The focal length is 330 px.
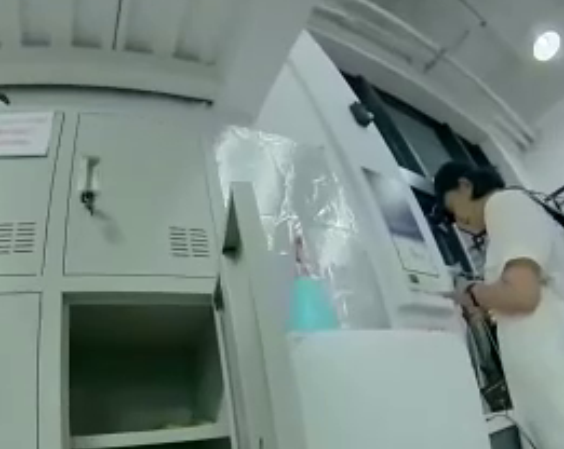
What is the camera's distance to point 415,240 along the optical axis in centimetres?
196.0

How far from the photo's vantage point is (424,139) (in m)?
4.659

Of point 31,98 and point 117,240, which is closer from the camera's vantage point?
point 117,240

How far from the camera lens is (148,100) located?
1.584 m

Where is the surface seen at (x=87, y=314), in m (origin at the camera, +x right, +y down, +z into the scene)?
(-0.316, 0.130, 0.459)

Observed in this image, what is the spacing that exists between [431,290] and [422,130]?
3693mm

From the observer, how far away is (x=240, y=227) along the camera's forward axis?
12.44 inches

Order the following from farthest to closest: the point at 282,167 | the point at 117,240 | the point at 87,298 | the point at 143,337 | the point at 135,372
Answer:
1. the point at 282,167
2. the point at 135,372
3. the point at 143,337
4. the point at 117,240
5. the point at 87,298

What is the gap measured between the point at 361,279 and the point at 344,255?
73 millimetres

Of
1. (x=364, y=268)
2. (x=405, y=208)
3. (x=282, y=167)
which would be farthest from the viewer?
(x=405, y=208)

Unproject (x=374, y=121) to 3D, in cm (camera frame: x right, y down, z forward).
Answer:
(106.6, -119.6, 405.7)

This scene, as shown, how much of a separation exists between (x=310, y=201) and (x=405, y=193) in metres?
1.498

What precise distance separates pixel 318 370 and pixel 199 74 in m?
1.669

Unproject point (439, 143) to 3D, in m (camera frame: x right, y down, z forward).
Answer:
(2.248, -1.241, 4.975)

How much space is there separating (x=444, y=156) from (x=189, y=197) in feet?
15.738

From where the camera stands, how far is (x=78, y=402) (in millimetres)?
601

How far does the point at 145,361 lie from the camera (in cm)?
75.4

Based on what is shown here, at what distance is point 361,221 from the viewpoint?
1768mm

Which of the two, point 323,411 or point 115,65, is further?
point 115,65

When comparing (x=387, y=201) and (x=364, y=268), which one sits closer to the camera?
(x=364, y=268)

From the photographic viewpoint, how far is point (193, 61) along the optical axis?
1.767 metres

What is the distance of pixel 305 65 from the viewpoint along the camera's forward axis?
290.4cm

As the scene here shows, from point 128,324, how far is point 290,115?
187.3 cm
